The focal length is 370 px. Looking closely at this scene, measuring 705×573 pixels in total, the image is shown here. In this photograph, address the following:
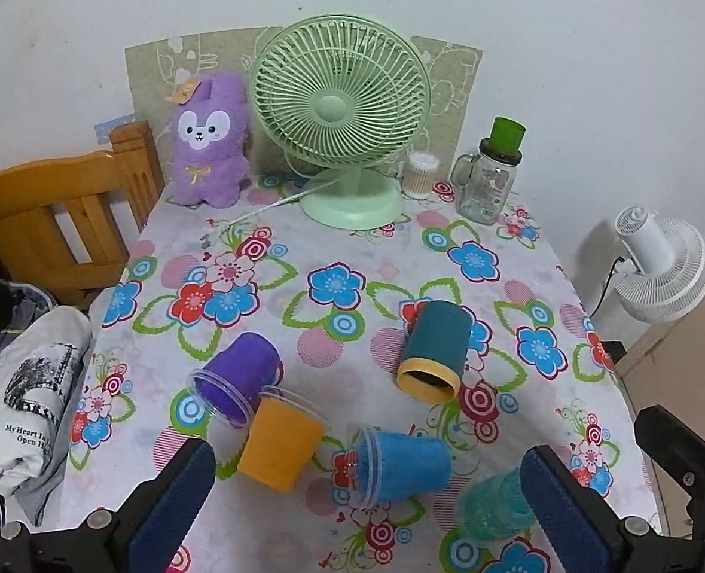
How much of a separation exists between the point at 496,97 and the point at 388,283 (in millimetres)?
421

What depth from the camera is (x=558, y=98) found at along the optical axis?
1.883 ft

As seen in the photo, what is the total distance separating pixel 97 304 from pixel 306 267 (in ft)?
1.620

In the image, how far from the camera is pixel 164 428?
33.5 cm

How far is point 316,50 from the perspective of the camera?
33.7cm

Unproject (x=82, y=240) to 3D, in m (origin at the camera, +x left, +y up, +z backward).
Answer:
(0.611, 0.128, -0.669)

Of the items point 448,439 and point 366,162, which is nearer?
point 448,439

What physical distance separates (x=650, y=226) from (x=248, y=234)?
2.649 ft

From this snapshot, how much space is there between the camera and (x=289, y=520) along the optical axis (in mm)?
286

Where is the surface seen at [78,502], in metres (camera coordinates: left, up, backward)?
(0.298, -0.214, -0.257)

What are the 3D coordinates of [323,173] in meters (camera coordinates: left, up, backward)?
(0.053, 0.203, -0.639)

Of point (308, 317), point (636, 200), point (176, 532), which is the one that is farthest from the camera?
point (636, 200)

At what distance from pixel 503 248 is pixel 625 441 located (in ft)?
1.195

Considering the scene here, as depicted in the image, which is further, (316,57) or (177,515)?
(316,57)

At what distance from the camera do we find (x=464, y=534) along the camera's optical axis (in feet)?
0.931

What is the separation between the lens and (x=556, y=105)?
0.586m

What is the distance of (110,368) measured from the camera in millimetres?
373

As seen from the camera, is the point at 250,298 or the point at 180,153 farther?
the point at 180,153

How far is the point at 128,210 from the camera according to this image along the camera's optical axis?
26.49 inches

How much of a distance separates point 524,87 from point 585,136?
0.196 m

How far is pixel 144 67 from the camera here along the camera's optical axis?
1.563 feet

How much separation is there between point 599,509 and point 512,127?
1.867 feet

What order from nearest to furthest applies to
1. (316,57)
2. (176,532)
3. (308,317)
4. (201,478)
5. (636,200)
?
(176,532) < (201,478) < (316,57) < (308,317) < (636,200)
